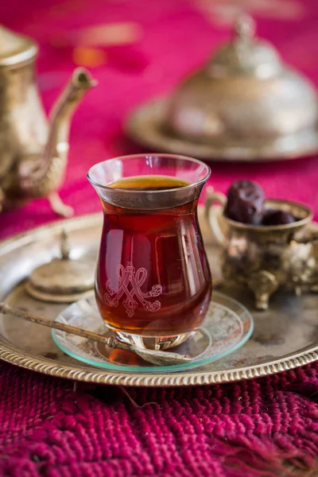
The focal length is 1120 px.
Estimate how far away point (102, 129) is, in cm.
104.8
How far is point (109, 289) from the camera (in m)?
0.56
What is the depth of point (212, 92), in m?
0.94
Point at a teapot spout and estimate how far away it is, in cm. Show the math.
Position in the image: (57, 144)
Edge pixels: (43, 196), (79, 67)
Size in pixels = sqrt((79 - 43)^2 + (196 - 67)^2) = 134 px
Physical size ≈ 9.4 cm
Depth = focal length * physical size / size in pixels = 1120 * 9.4 / 134 = 78.6 cm
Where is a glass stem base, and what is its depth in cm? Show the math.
Position in the image: (153, 339)
Edge pixels: (115, 336), (191, 335)
Size in pixels = sqrt((191 - 115)^2 + (336 - 335)^2) = 76 px
Physical size ≈ 3.8 cm
Depth = focal length * physical size / size in pixels = 1120 * 3.8 / 76 = 56.0 cm
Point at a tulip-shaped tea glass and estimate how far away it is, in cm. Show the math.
Position in the image: (151, 248)
Edge pixels: (148, 156), (156, 348)
Size in pixels = sqrt((156 - 148)^2 + (348 - 156)^2) = 192 px
Physical size ≈ 9.5 cm
Depth = focal length * physical size / size in pixels = 1120 * 9.5 / 192 = 55.4 cm
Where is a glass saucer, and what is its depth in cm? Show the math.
Position in the image: (199, 346)
Edge pixels: (55, 341), (252, 331)
Size in pixels = sqrt((252 - 55)^2 + (341 - 331)^2) = 197 px
Physical size ≈ 10.2 cm
Depth = focal length * physical size / size in pixels = 1120 * 10.2 / 197 = 58.0 cm
